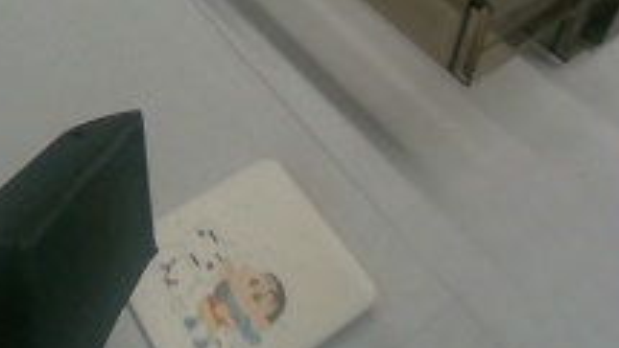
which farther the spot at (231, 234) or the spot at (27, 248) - the spot at (231, 234)
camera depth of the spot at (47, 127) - 211 mm
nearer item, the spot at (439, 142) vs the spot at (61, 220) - the spot at (61, 220)
